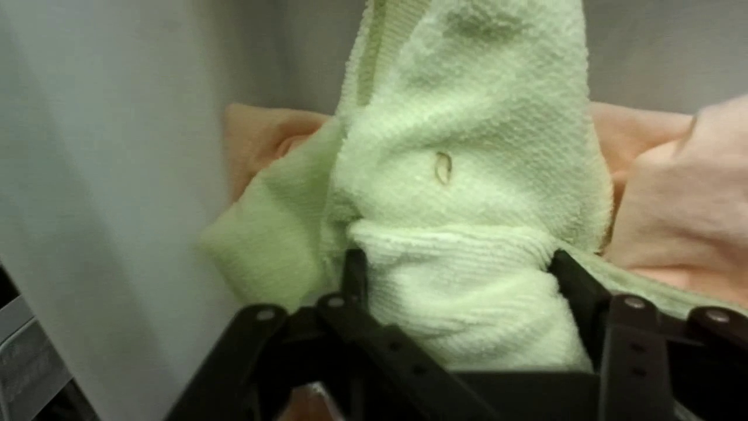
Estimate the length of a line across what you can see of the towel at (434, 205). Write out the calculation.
Real size ≈ 14.9 cm
Edge pixels: (238, 295), (594, 133)
Size in pixels = √((594 - 238)² + (295 - 133)²) = 391 px
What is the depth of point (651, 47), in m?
0.14
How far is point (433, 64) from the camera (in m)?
0.13
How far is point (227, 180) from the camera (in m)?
0.18
